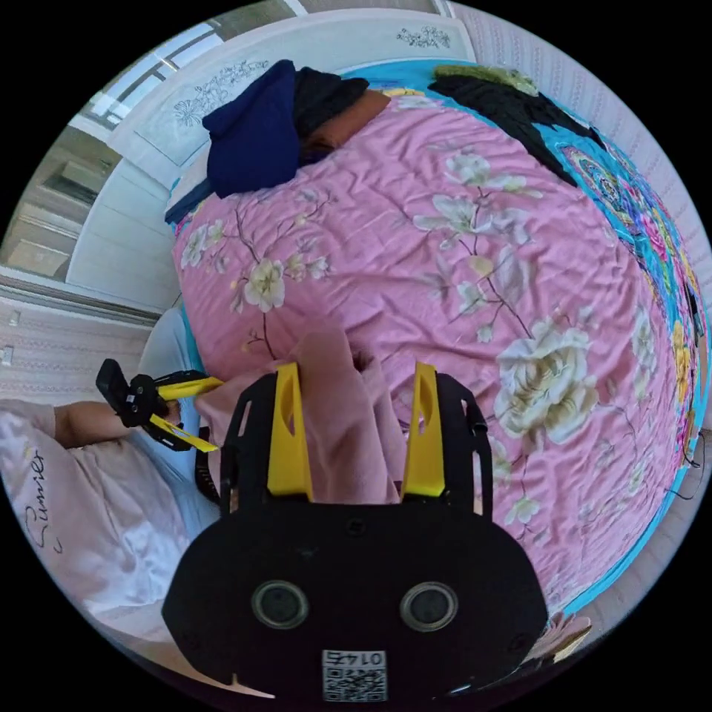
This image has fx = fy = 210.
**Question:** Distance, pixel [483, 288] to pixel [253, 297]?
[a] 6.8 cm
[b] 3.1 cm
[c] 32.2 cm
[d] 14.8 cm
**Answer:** c

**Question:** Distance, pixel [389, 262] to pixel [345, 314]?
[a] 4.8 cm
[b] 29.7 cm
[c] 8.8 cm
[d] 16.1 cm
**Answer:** c

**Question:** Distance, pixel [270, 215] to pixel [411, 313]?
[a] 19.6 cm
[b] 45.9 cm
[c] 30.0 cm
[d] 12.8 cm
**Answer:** c

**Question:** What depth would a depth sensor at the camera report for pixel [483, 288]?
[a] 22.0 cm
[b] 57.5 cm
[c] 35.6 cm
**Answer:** a

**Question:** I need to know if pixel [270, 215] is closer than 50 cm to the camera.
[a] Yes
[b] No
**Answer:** a

